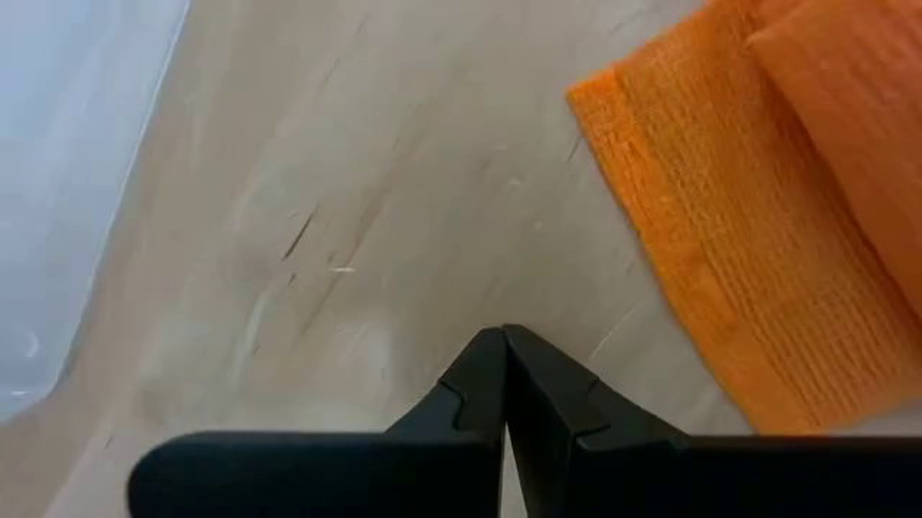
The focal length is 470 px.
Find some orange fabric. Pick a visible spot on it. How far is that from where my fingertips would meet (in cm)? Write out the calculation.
Where the fingertips would meet: at (508, 344), depth ≈ 11.0 cm
Orange fabric: at (795, 314), depth ≈ 10.2 cm
Ahead = object depth − fingertip depth = 10.2 − 11.0 = -0.8 cm
Right of the fingertips ≈ 6.3 cm
Down from the fingertips ≈ -0.8 cm
Distance = √(ahead² + right² + down²) = √((-0.8)² + 6.3² + (-0.8)²) = 6.4 cm
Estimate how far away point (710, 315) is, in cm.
10.4
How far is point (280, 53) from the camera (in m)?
0.097
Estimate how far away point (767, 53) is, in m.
0.089
